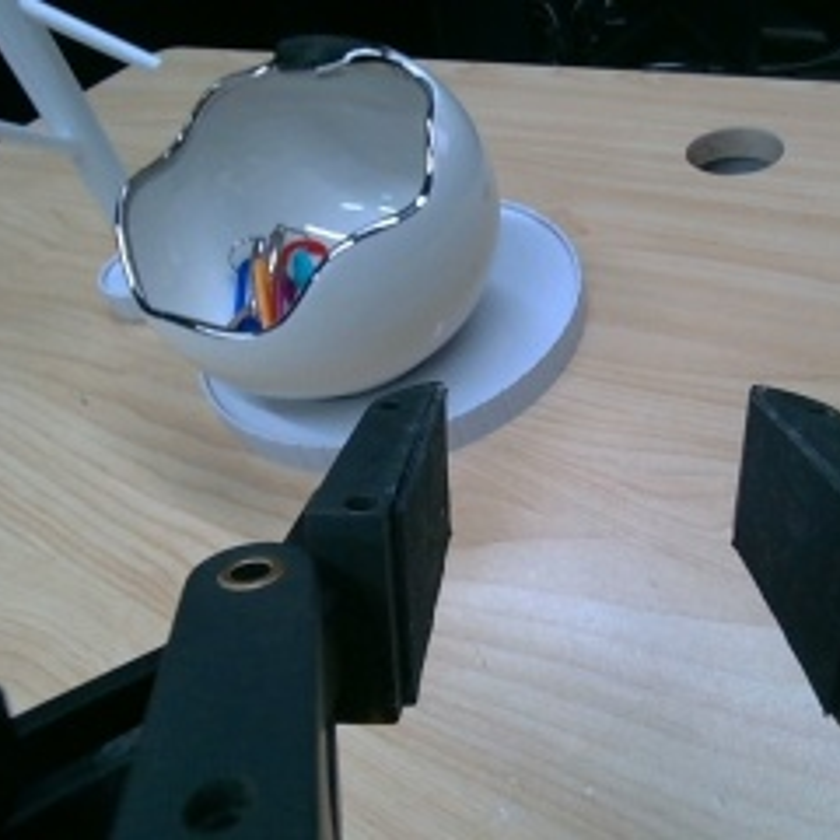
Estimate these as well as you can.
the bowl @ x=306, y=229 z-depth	32 cm.
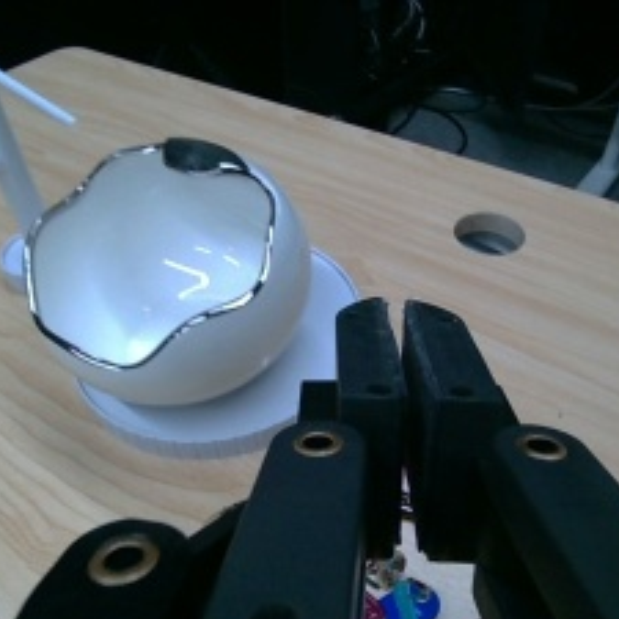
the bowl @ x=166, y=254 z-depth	34 cm.
